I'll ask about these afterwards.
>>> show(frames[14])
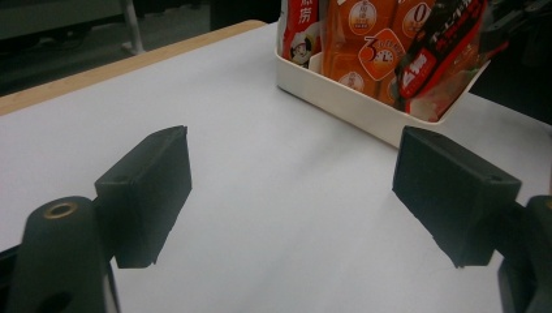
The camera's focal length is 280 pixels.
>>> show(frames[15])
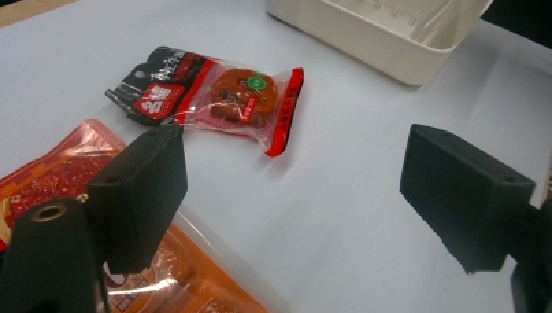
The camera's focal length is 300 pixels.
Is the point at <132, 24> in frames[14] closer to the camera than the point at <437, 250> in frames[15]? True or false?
false
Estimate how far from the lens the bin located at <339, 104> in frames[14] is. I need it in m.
0.345 m
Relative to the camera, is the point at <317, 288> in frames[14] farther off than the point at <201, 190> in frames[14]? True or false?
false
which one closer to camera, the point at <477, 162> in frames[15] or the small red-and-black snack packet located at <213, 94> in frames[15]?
the point at <477, 162> in frames[15]
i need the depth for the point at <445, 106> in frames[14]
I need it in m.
0.295 m
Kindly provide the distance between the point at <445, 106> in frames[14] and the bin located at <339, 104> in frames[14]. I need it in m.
0.112 m
